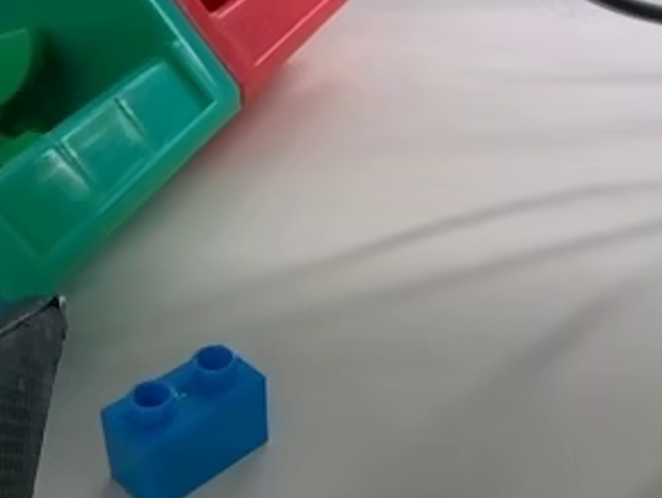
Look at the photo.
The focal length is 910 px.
Tell me the distance from the viewpoint to the green bin at (69, 67). Use a full sentence. Answer: Relative to the camera, the green bin at (69, 67) sits at a depth of 0.274 m.
The spot at pixel (311, 490) and the spot at pixel (434, 133): which one is nearer to the camera? Use a full sentence. Answer: From the camera's viewpoint, the closer of the spot at pixel (311, 490) and the spot at pixel (434, 133) is the spot at pixel (311, 490).
What is the true 3D distance from the green bin at (69, 67) to the spot at pixel (81, 62)? Use a full sentence. Answer: Between the green bin at (69, 67) and the spot at pixel (81, 62), the distance is 0.005 m.
